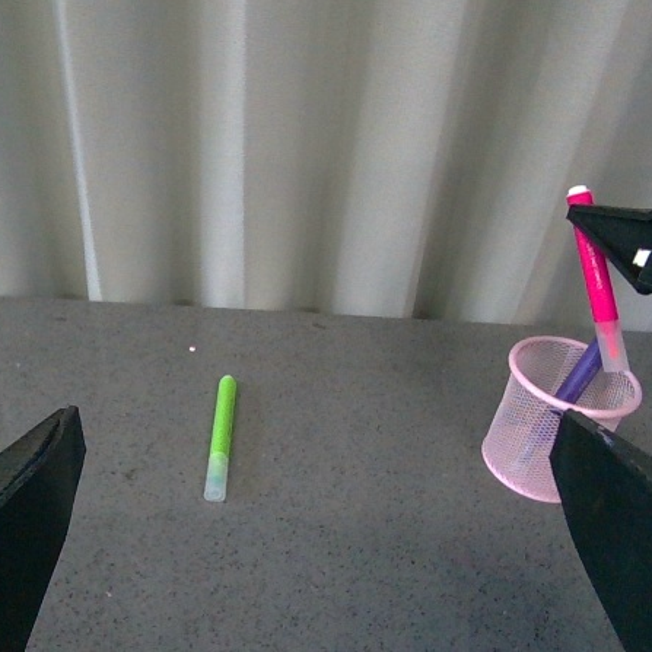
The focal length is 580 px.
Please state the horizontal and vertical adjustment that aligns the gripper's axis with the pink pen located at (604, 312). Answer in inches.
8 in right and 5 in down.
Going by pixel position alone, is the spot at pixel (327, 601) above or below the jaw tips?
Below.
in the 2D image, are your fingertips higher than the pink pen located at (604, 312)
No.
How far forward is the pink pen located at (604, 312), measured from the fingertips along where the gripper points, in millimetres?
244 mm.
